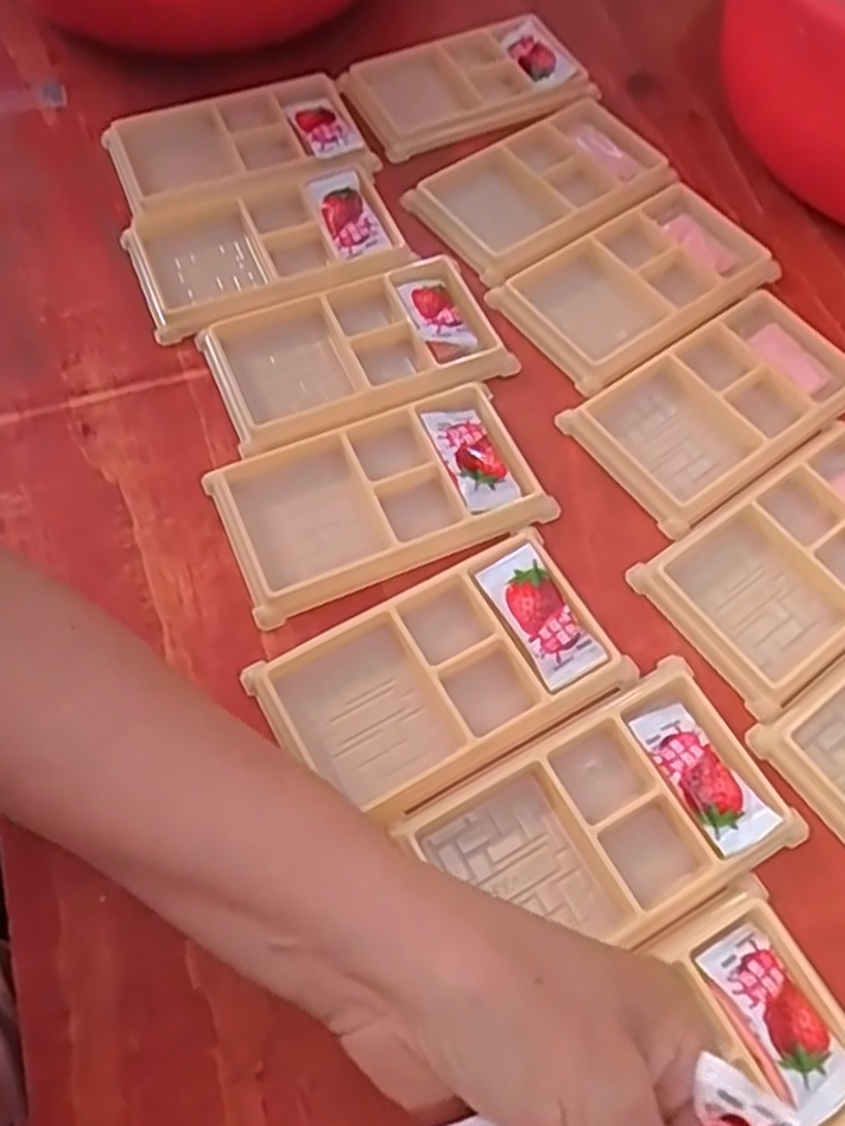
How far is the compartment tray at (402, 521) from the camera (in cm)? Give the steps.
Edge pixels: (234, 554), (517, 444)
Physical span ≈ 13.3 cm
Span in pixels = √((517 - 234)² + (554 - 444)²) = 304 px
Focal length ≈ 820 px
Distance = focal length · physical span / span in pixels = 820 · 13.3 / 304 = 35.9 cm
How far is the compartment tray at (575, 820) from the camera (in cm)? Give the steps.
Edge pixels: (401, 842), (688, 665)
Physical span ≈ 12.4 cm
Span in pixels = √((688 - 401)² + (842 - 665)²) = 337 px
Distance = focal length · physical span / span in pixels = 820 · 12.4 / 337 = 30.2 cm
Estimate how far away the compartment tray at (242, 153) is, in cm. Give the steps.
Edge pixels: (113, 164), (353, 120)
Physical span ≈ 13.7 cm
Span in pixels = √((353 - 113)² + (164 - 120)²) = 244 px
Distance = focal length · physical span / span in pixels = 820 · 13.7 / 244 = 46.0 cm
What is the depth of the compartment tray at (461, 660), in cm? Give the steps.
Edge pixels: (296, 758), (580, 598)
Physical span ≈ 12.9 cm
Span in pixels = √((580 - 296)² + (758 - 598)²) = 326 px
Distance = focal length · physical span / span in pixels = 820 · 12.9 / 326 = 32.4 cm
